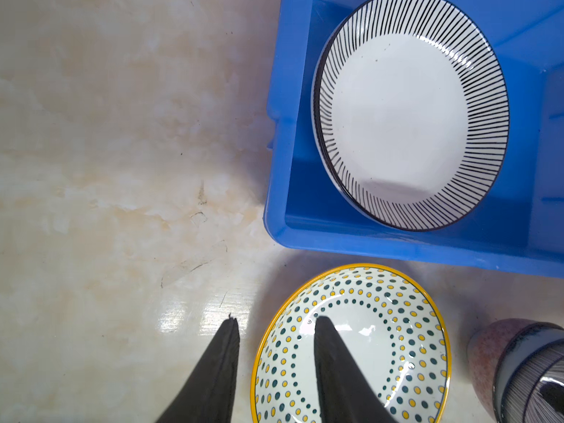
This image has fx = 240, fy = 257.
The Euclidean distance from the gripper fingertips to the blue bin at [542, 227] is 386mm.
Aiming the tool tip at the black-white geometric plate at [411, 103] without moving forward requires 143mm to the right and 57mm up.
The black-white geometric plate at [411, 103] lies ahead of the gripper tips, along the gripper axis, by 195mm.
